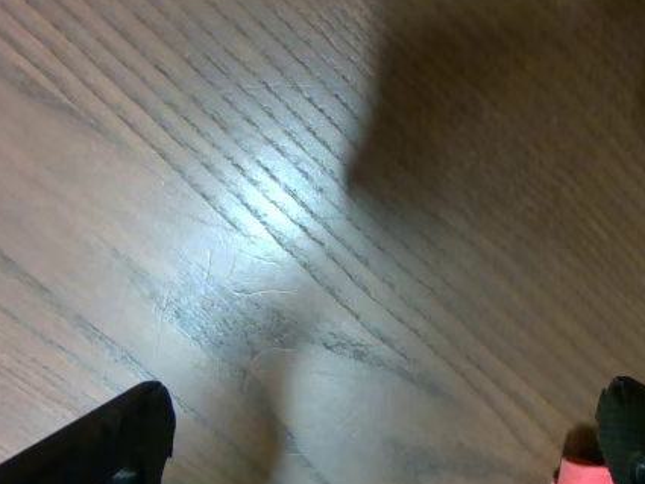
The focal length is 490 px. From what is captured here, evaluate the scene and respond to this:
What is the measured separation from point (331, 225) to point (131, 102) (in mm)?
72

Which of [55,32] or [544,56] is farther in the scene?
[55,32]

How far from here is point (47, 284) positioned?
7.49 inches

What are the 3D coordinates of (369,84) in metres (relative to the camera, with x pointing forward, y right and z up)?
(0.141, 0.014, 0.046)

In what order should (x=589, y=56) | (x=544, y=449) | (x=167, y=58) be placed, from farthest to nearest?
1. (x=544, y=449)
2. (x=167, y=58)
3. (x=589, y=56)

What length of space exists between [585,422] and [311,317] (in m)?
0.106

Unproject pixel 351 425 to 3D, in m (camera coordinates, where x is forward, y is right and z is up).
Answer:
(0.189, 0.012, -0.070)

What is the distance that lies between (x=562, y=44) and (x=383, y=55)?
1.95 inches

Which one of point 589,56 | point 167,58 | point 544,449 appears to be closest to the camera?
point 589,56

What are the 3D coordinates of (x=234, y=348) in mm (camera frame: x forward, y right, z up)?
(186, -31, -39)

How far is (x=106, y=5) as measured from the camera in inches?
5.84

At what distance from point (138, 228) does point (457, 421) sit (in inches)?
5.19

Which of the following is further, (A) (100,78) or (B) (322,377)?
(B) (322,377)

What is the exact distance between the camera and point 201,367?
0.629ft

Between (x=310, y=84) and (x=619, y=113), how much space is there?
0.089m

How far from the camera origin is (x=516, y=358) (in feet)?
0.540

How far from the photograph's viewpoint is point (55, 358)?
0.666 feet

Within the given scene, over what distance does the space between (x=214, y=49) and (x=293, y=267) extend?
7.2 cm

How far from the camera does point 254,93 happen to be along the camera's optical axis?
14.9 cm

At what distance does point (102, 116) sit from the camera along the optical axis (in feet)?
0.530

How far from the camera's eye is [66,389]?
0.208 meters

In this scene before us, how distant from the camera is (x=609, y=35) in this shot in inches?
4.83

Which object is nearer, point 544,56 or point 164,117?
point 544,56
